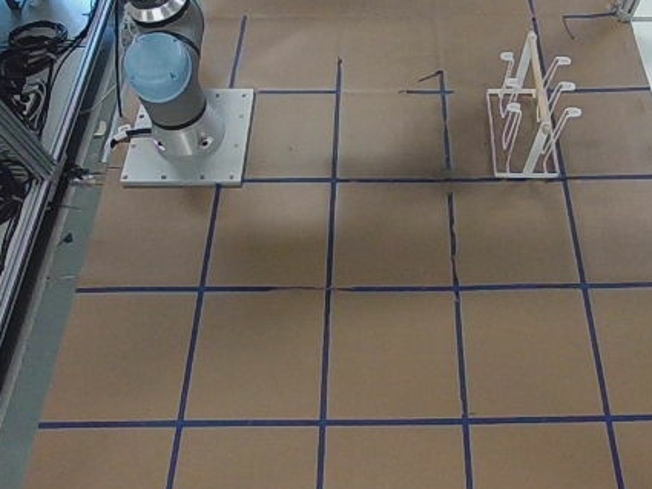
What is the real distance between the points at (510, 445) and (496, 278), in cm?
29.3
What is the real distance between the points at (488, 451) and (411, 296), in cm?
29.2
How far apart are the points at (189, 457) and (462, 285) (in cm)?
54.9
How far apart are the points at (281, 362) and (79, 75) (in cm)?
176.5
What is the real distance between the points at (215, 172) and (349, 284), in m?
0.38
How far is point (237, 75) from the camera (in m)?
1.32
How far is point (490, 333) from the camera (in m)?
1.01
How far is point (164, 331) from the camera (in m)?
1.02
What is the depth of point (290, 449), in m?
0.92
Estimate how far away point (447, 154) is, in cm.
121.0
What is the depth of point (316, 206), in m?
1.15
